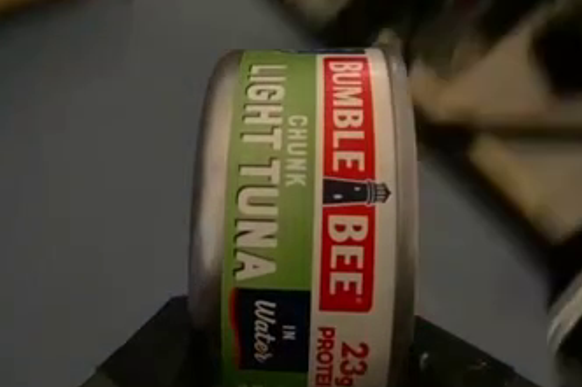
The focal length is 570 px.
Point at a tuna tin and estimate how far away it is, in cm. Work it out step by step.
Location: (302, 268)
Edges: (190, 253), (416, 253)
Apparent size = 416 - 190 = 226 px
Real size ~ 3.3 cm
Depth = focal length * real size / apparent size = 570 * 3.3 / 226 = 8.3 cm
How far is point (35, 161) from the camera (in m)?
0.319
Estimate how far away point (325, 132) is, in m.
0.086
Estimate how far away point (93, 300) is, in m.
0.296
